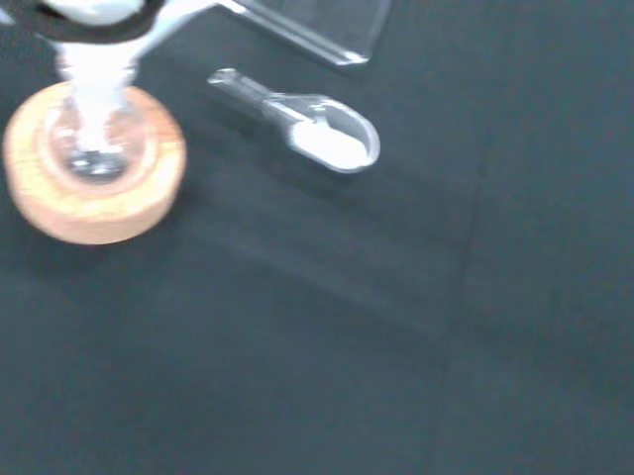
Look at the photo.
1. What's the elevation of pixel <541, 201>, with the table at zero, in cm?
approximately 0.0 cm
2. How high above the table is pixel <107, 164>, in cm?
approximately 3.3 cm
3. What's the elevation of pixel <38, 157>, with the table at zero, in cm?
approximately 3.0 cm
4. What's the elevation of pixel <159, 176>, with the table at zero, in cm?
approximately 2.9 cm
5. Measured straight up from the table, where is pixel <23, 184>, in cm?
approximately 2.8 cm
